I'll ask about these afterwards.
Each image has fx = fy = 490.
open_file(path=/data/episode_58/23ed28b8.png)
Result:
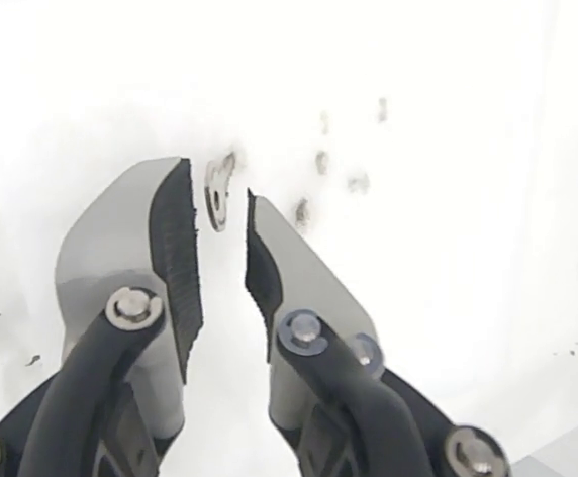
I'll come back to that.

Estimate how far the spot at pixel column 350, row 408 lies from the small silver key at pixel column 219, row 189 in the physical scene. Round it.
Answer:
Straight line: 0.09 m.
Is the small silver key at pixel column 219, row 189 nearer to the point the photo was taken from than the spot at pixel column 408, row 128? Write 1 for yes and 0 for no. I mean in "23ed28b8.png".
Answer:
1
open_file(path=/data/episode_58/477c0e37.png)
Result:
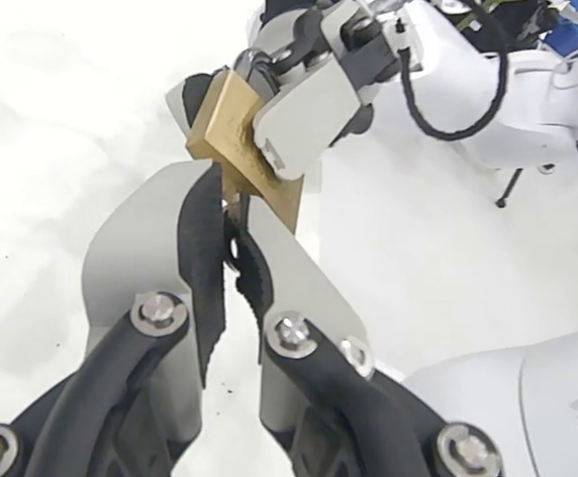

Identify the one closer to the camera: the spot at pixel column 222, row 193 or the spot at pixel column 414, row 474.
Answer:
Should be the spot at pixel column 414, row 474.
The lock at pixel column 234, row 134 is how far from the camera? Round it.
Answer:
I'd say 0.13 m.
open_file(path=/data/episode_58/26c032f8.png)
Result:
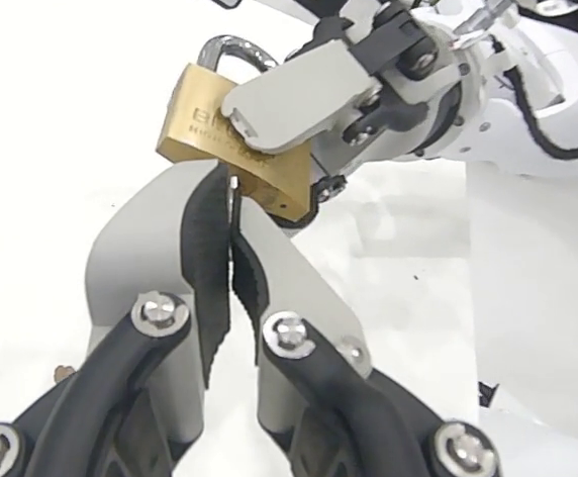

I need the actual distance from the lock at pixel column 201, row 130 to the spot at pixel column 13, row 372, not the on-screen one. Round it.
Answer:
Best guess: 0.19 m.
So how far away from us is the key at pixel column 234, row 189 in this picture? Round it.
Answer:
Its depth is about 0.13 m.
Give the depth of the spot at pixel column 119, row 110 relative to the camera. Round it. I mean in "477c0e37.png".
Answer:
0.35 m or so.
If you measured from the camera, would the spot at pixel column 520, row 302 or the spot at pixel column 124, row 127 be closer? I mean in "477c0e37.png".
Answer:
Looks like the spot at pixel column 124, row 127.
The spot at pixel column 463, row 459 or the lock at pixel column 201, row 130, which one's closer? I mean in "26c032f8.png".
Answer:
The closer one is the spot at pixel column 463, row 459.
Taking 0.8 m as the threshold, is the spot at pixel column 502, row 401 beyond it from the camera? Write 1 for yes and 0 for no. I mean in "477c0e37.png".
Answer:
0
